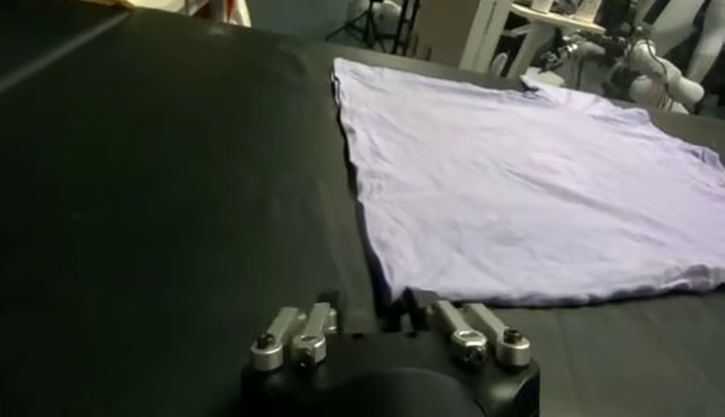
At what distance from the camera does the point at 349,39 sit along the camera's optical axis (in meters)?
3.23

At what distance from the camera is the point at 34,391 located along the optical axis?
16.2 cm

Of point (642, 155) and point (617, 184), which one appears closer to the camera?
point (617, 184)

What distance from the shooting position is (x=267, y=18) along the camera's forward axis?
324.3cm

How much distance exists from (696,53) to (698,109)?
0.23 m

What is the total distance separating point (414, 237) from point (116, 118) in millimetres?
281

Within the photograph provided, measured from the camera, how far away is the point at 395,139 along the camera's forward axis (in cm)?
39.5

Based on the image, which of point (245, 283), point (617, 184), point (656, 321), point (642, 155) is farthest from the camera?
point (642, 155)

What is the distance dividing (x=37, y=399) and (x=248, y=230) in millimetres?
135

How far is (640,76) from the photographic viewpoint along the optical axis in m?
1.80

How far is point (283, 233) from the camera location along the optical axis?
26.5 cm

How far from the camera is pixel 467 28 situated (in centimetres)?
127.0

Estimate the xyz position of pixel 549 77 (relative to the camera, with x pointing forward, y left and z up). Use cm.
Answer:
(275.9, -139.8, 98.1)

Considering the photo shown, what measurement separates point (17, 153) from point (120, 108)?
0.09 m

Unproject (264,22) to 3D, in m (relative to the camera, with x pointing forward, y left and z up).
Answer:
(3.143, 0.835, 1.587)

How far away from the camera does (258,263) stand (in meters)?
0.24

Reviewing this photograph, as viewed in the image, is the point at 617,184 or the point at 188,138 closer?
the point at 188,138

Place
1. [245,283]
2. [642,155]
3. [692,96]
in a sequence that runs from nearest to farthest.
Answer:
1. [245,283]
2. [642,155]
3. [692,96]

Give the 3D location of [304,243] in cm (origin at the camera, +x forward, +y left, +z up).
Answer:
(26.3, 4.1, -2.4)

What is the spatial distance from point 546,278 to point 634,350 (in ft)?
0.23

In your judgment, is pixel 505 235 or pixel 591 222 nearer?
pixel 505 235

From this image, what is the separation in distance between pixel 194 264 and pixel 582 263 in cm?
29.1

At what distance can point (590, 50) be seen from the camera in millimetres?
2055
